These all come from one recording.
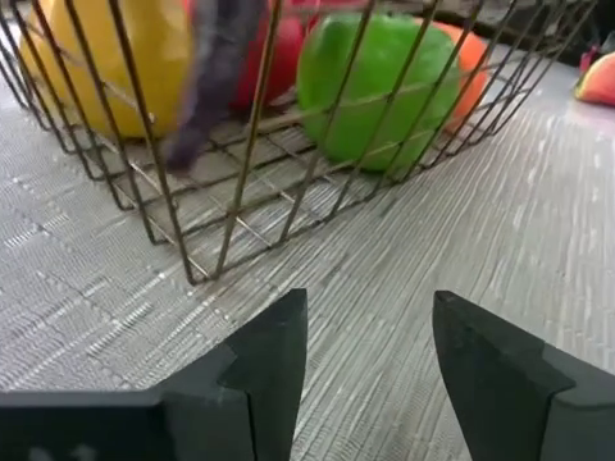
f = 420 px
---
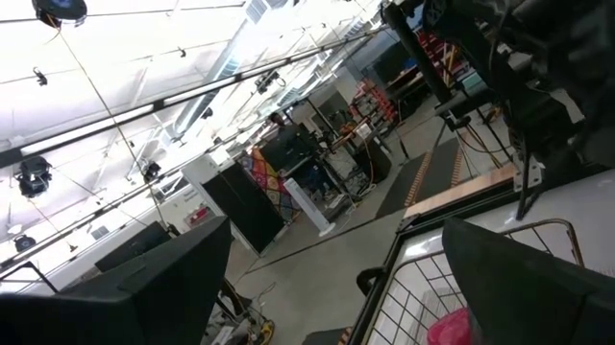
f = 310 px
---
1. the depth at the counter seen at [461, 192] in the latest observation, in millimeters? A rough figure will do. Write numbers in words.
Seven hundred eighty-six millimetres
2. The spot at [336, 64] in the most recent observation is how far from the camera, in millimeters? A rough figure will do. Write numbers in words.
Four thousand seven hundred thirty-six millimetres
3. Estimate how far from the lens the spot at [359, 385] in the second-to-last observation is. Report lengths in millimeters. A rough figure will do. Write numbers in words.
One hundred twenty-eight millimetres
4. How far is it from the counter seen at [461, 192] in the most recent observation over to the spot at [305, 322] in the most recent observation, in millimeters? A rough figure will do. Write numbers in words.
One thousand nine hundred twenty-nine millimetres
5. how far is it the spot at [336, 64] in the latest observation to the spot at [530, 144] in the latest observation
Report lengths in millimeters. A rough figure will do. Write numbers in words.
Four thousand five hundred three millimetres
